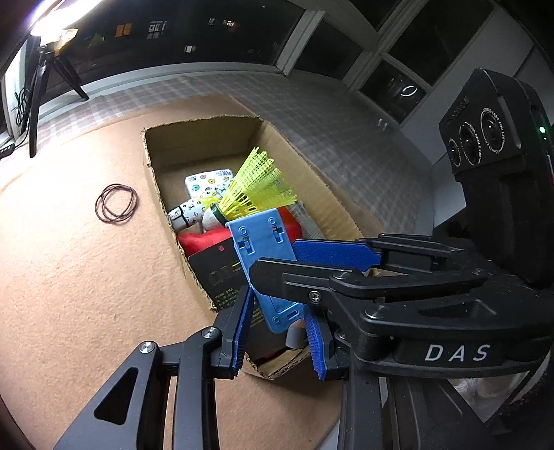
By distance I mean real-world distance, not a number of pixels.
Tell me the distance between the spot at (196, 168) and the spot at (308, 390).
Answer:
The distance is about 27.8 centimetres.
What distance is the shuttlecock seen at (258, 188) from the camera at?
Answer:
It's about 15.8 centimetres away.
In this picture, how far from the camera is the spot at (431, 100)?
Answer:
I'd estimate 81.3 centimetres.
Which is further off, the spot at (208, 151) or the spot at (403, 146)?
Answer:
The spot at (403, 146) lies farther out.
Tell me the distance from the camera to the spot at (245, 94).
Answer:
Estimated at 42.8 centimetres.
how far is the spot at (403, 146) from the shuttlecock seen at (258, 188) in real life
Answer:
roughly 99.5 centimetres
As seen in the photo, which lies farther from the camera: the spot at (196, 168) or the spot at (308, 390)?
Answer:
Probably the spot at (196, 168).
